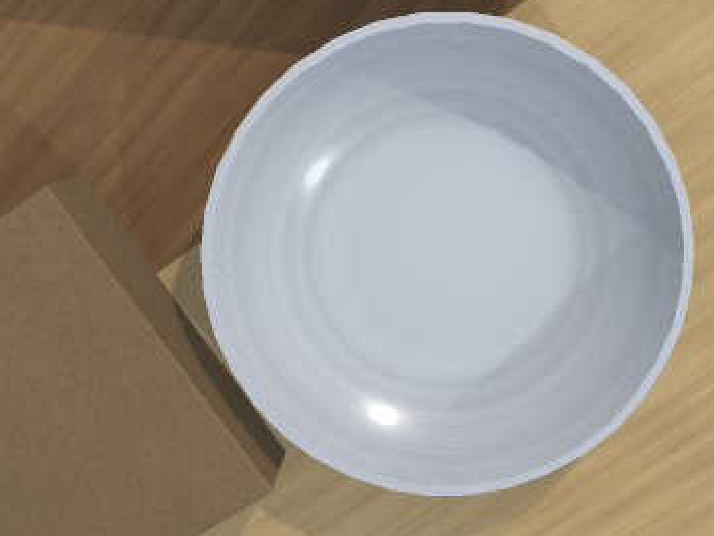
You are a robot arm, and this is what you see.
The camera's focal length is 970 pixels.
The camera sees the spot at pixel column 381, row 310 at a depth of 32.5 centimeters.
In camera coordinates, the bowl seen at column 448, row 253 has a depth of 31.9 centimeters.
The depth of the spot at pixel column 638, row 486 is 33.5 centimeters.
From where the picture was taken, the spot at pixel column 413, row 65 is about 29.7 centimeters away.
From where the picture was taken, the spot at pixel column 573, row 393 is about 31.3 centimeters away.
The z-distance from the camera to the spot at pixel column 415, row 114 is 30.9 centimeters.
